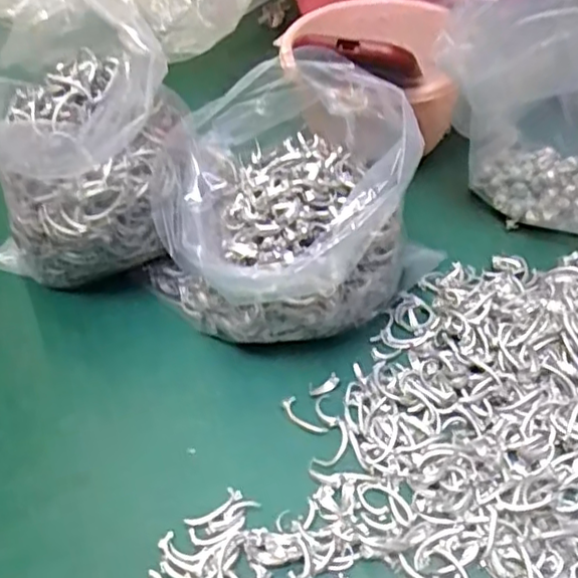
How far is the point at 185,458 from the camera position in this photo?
1.205 feet

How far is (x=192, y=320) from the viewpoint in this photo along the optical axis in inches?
16.95

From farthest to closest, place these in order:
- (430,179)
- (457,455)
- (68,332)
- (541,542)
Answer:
(430,179)
(68,332)
(457,455)
(541,542)

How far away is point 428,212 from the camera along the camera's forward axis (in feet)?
1.569

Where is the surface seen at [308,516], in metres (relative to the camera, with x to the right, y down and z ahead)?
(0.010, 0.115, 0.337)

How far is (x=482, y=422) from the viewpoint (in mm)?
365

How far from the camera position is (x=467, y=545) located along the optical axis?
0.321 m

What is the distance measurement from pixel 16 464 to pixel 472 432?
0.831 ft

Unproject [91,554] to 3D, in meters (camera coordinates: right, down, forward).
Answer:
(-0.098, 0.133, 0.332)

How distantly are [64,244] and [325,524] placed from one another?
21.6cm

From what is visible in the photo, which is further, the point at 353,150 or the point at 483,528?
the point at 353,150

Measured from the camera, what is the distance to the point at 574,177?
47.9cm

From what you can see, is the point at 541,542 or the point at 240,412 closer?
the point at 541,542

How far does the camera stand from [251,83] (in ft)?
1.271

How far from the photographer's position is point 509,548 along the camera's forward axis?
0.316 m

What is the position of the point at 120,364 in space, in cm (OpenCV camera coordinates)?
(-10.5, 4.7, 41.3)

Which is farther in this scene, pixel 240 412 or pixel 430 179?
pixel 430 179

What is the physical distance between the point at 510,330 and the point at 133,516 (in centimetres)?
23.3

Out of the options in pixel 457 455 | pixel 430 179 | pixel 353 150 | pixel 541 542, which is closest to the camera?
pixel 541 542

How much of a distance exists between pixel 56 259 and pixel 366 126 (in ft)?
0.667

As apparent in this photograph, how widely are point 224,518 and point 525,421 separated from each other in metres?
0.168

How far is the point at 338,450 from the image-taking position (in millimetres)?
363

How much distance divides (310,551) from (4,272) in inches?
11.47
